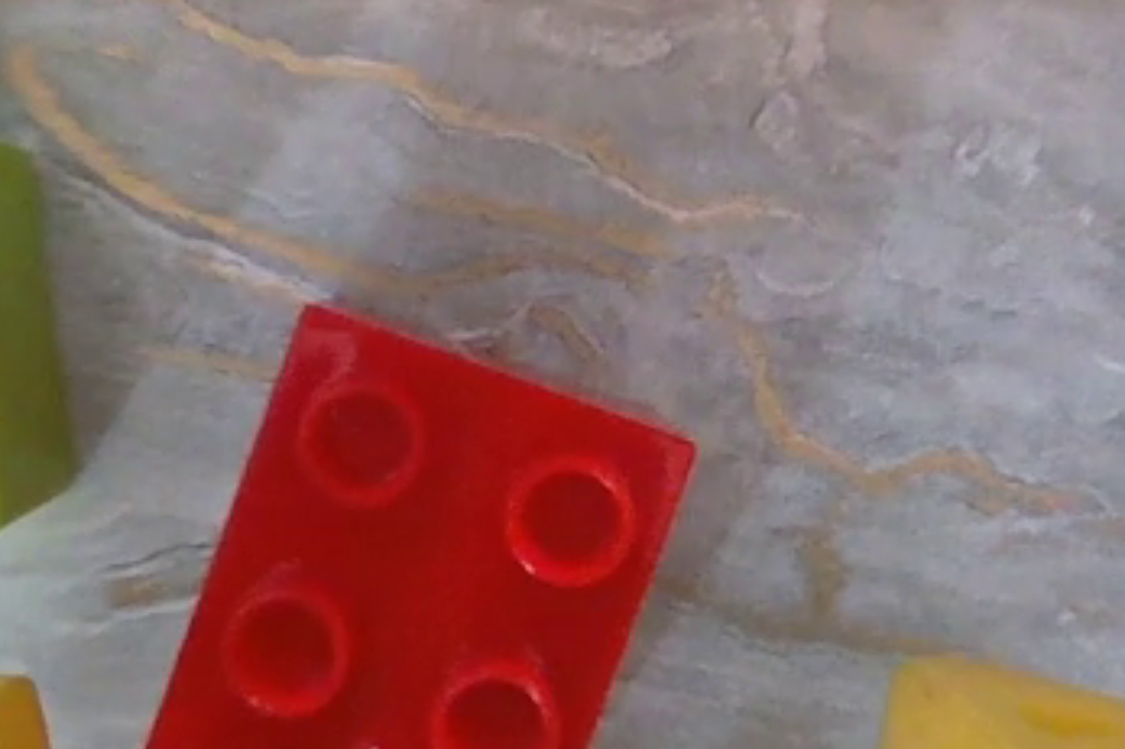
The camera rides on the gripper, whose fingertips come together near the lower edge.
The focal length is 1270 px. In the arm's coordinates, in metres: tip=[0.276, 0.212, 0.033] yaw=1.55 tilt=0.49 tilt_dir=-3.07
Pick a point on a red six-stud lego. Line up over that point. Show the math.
Red six-stud lego: at (400, 656)
Where the gripper would land: (466, 730)
Error right in the picture ≈ -0.004 m
Error up in the picture ≈ 0.005 m
Picture right, in the arm's axes = (cos(yaw), sin(yaw)) = (cos(1.55), sin(1.55)) = (0.021, 1.000)
Picture up, in the arm's axes = (-sin(yaw), cos(yaw)) = (-1.000, 0.021)
Move = error right × picture right + error up × picture up = -0.004 × (0.021, 1.000) + 0.005 × (-1.000, 0.021) = (-0.005, -0.004) m
New position = tip + move = (0.276, 0.212) + (-0.005, -0.004) = (0.271, 0.208) m
Length of the move = √((-0.005)² + (-0.004)²) = 0.006 m
Lined up already (within 0.02 m)? 0.006 < 0.02, so yes
